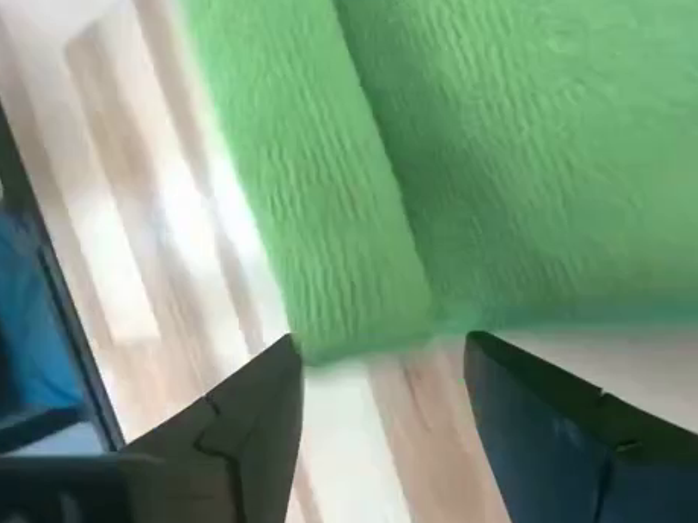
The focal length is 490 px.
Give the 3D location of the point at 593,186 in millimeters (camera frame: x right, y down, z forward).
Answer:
(48, -15, 98)

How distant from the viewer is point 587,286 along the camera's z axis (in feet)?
0.332

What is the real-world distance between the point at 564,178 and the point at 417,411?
70 millimetres

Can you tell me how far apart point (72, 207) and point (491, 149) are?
0.171 m

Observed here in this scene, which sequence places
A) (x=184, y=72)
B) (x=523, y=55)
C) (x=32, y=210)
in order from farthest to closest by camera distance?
(x=32, y=210) > (x=184, y=72) > (x=523, y=55)

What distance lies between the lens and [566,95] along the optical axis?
9.7 cm

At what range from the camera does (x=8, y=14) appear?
0.638 ft

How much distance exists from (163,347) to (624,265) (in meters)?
0.156

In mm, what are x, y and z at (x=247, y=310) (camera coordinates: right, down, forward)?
(-33, 16, 158)

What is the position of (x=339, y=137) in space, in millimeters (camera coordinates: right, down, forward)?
(-2, -27, 106)

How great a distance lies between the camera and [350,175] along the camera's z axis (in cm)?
10.6

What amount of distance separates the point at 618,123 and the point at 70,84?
18.4 cm

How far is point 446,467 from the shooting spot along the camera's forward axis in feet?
0.430

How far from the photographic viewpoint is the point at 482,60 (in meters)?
0.103

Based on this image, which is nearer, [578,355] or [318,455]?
[578,355]

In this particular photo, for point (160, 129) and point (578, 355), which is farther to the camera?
point (160, 129)

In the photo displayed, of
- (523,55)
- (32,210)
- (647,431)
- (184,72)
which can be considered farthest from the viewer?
(32,210)

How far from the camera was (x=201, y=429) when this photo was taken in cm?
6.2

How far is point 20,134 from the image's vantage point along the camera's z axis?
0.207 m

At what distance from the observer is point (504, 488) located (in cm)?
8.2

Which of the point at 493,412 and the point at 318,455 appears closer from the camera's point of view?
the point at 493,412

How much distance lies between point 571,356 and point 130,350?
165 mm

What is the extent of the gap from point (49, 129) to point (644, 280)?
0.213 m
